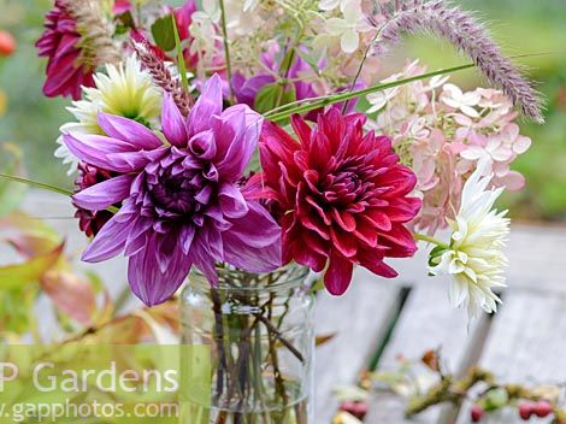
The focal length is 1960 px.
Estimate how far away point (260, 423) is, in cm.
107.7
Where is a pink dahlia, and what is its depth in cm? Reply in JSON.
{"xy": [177, 195], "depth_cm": 93.7}
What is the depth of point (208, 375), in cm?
108.0
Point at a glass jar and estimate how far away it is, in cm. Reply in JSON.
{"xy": [249, 402], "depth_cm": 107.4}
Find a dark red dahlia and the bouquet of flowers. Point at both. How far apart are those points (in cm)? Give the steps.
Dark red dahlia: at (338, 196), depth ~ 94.2 cm
Bouquet of flowers: at (270, 149), depth ~ 95.2 cm
Offset in the image plane ~ 4.0 cm
Depth offset = 95.2 - 94.2 = 1.0 cm
Straight-line distance = sqrt(offset in the image plane**2 + depth offset**2) = sqrt(4.0**2 + 1.0**2) = 4.1 cm
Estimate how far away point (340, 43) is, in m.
1.015
